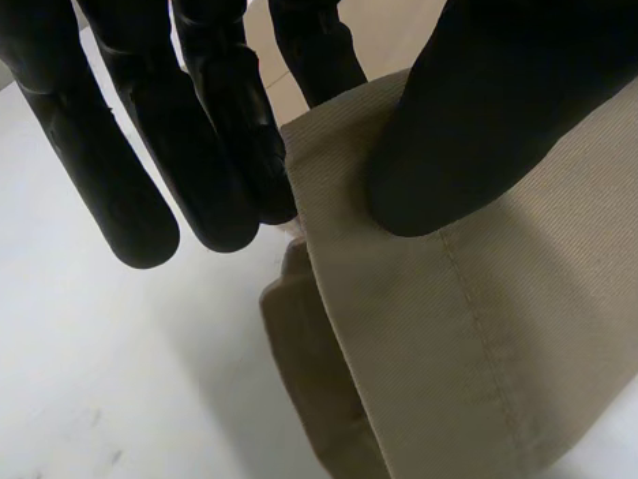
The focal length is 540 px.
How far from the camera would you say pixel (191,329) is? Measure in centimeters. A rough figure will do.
I'd estimate 23 centimeters.
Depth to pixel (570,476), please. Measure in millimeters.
Estimated at 146 millimeters.
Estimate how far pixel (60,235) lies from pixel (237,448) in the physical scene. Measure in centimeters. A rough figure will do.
Estimated: 21 centimeters.
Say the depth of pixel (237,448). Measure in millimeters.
Roughly 185 millimeters.
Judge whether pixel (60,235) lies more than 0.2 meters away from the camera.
Yes.
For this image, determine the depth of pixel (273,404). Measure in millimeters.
192 millimeters from the camera.
